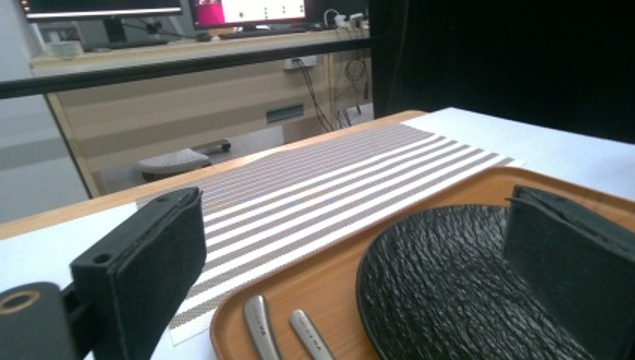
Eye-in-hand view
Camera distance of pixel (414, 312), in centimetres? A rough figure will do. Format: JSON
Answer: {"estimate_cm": 20}
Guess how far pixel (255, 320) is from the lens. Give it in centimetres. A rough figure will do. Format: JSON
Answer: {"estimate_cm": 22}
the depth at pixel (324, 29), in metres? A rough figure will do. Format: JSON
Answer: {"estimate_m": 1.72}
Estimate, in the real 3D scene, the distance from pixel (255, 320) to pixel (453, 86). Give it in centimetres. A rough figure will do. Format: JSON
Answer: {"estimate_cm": 146}
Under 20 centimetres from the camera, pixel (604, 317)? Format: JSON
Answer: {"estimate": true}
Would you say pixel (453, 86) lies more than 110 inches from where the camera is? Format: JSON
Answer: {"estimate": false}
